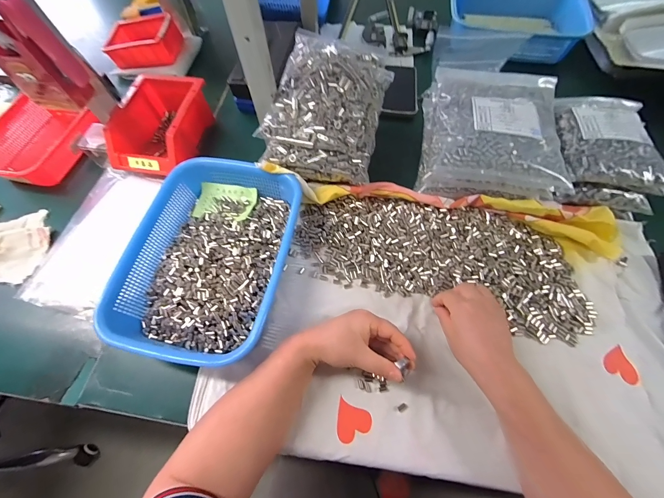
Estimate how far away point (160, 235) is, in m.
0.381
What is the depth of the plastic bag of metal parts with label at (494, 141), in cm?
47.5
